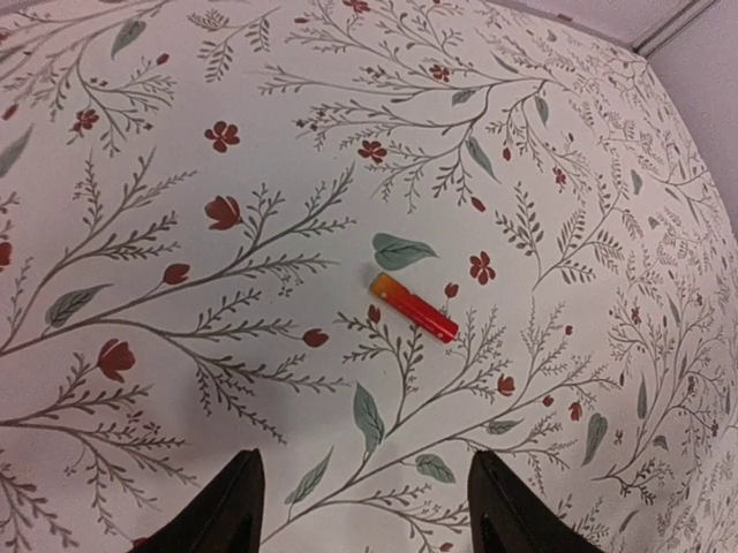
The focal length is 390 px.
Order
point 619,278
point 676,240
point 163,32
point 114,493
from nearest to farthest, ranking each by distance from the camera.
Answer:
point 114,493 < point 163,32 < point 619,278 < point 676,240

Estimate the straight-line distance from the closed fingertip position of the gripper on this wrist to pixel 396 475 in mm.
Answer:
67

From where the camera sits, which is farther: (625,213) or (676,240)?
(676,240)

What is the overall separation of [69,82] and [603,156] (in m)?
0.371

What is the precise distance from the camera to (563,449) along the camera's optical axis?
0.182 m

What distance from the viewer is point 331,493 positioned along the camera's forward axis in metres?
0.139

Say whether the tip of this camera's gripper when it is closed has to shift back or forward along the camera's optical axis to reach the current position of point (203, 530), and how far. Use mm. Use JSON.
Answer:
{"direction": "back", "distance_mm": 36}

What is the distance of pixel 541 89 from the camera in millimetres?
270

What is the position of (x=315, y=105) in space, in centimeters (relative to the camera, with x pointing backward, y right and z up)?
(-18.9, -2.6, 8.5)

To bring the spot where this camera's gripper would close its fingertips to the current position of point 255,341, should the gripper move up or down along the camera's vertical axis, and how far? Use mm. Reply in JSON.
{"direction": "up", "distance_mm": 25}

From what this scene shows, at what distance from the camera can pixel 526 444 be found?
17.5cm

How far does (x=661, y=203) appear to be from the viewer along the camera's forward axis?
0.976 ft

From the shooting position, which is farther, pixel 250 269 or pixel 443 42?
pixel 443 42

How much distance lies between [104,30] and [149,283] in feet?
0.511

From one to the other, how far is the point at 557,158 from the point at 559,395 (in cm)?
16.1

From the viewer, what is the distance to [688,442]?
0.746ft

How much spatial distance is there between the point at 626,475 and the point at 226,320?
0.255m

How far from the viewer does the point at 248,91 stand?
0.585 feet

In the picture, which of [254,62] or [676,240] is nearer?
[254,62]

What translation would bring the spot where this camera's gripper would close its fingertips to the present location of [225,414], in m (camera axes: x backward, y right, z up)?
(-0.043, -0.053, -0.001)

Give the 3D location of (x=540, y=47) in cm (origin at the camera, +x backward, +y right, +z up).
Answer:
(-29.6, 15.9, 20.4)

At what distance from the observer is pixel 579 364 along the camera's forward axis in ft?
0.660

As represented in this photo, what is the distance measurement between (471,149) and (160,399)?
203mm

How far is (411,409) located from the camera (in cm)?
16.1

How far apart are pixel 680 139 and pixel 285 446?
557 millimetres

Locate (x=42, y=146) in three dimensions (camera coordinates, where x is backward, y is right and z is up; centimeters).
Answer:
(-13.4, -15.0, 5.8)

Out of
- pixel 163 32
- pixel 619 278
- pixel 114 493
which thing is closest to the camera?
pixel 114 493
